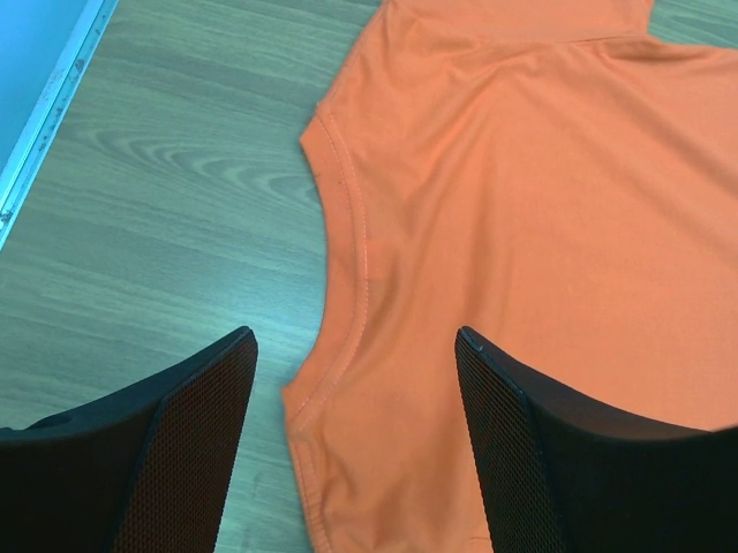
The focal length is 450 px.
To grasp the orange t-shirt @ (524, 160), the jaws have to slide right.
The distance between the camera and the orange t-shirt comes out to 331 millimeters.
